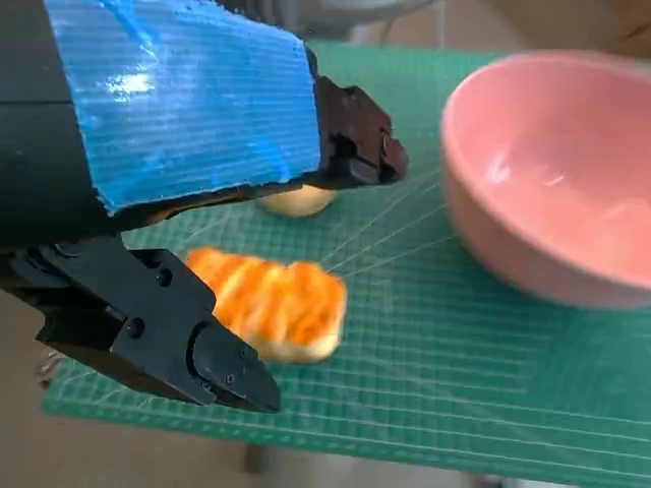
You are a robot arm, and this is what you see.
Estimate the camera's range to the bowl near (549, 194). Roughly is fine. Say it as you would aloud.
three hundred fourteen millimetres
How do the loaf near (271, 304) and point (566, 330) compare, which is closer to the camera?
the loaf near (271, 304)
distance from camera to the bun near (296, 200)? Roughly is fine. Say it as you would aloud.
three hundred seven millimetres
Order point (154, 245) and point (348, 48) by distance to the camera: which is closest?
point (154, 245)
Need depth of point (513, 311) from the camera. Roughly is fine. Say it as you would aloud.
two hundred seventy-seven millimetres
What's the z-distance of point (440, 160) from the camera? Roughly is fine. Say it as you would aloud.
three hundred fifty-eight millimetres
